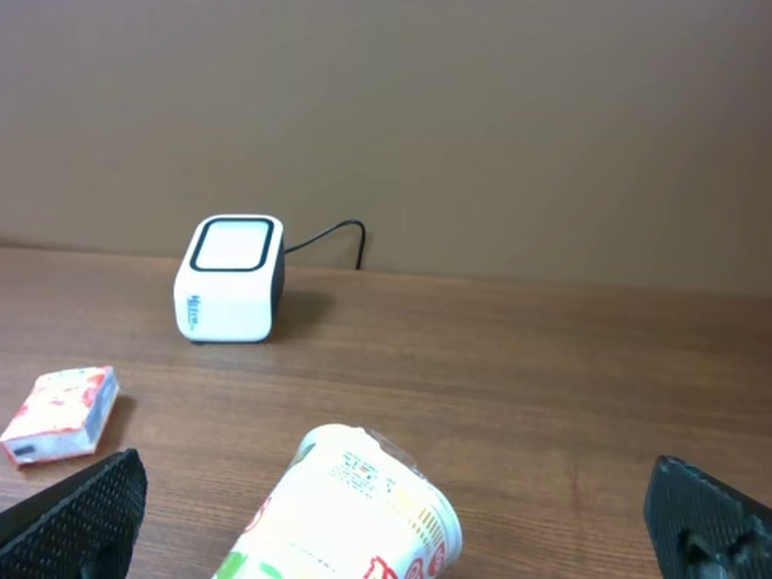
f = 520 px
**Question:** Tell me the x, y, z offset in inches from the gripper's fingertips to the white barcode scanner, along camera axes x right, y down, z forward.
**Answer:** (-6.0, -1.7, 15.2)

